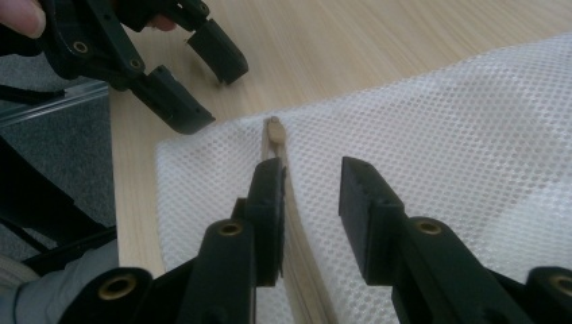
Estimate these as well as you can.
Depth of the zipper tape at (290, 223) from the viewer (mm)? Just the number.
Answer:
160
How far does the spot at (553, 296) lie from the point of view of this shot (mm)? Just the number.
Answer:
52
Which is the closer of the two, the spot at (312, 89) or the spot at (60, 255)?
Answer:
spot at (312, 89)
